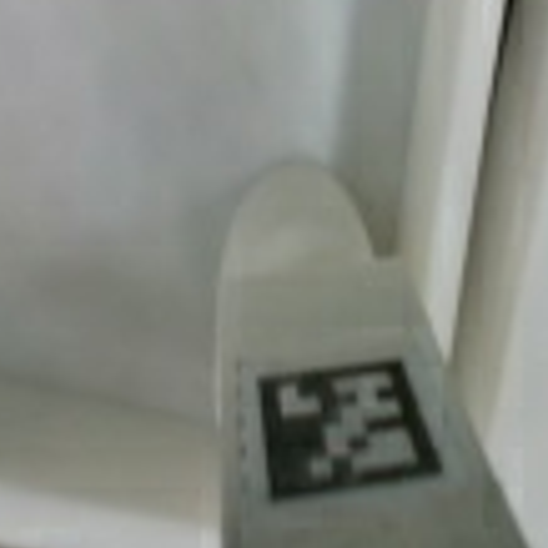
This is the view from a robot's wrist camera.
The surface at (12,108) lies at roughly 15 centimetres from the camera.
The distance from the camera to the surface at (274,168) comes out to 16 centimetres.
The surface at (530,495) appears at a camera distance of 15 centimetres.
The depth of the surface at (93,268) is 16 centimetres.
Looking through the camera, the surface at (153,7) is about 15 centimetres away.
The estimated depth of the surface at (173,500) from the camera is 15 centimetres.
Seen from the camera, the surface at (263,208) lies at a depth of 15 centimetres.
